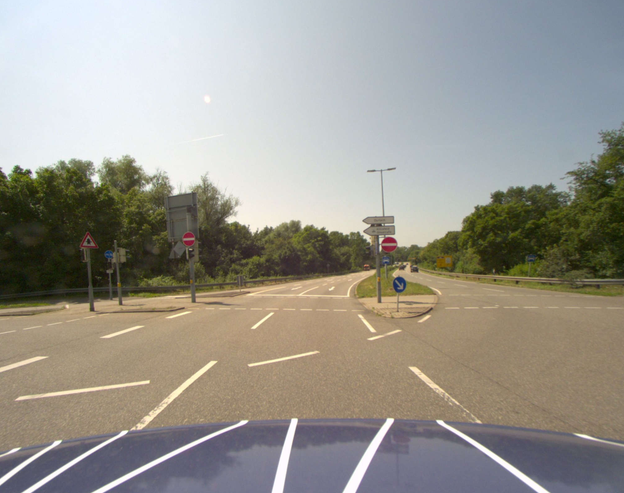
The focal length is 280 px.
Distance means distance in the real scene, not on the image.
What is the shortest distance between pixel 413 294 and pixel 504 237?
2255 centimetres

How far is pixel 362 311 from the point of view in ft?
39.7

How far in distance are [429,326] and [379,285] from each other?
17184 millimetres

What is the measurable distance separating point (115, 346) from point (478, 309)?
41.0ft

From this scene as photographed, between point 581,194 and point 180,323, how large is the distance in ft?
84.9

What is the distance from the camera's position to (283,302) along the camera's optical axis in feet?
49.6

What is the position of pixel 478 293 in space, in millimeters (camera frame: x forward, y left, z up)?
(19370, -10975, -3188)

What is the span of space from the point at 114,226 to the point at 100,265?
3996 mm

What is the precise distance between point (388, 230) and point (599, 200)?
15.5 metres

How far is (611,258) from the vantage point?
18925mm

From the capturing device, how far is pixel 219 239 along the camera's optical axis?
155 feet

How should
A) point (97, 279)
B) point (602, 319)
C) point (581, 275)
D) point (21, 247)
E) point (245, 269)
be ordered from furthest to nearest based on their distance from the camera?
point (245, 269) > point (97, 279) > point (21, 247) > point (581, 275) > point (602, 319)

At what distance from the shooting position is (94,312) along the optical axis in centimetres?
1273

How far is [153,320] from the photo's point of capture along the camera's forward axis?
9.59 meters

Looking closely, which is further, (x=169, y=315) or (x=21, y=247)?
(x=21, y=247)

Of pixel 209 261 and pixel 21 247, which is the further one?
pixel 209 261

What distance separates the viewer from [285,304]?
46.6ft

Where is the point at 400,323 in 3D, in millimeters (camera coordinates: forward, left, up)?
(9174, -2838, -2512)

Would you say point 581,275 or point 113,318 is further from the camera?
point 581,275

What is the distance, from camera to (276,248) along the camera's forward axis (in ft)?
182

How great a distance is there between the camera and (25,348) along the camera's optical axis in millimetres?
5980

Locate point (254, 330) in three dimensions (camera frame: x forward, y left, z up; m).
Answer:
(7.91, 1.68, -2.46)

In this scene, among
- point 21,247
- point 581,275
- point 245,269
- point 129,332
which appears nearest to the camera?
point 129,332
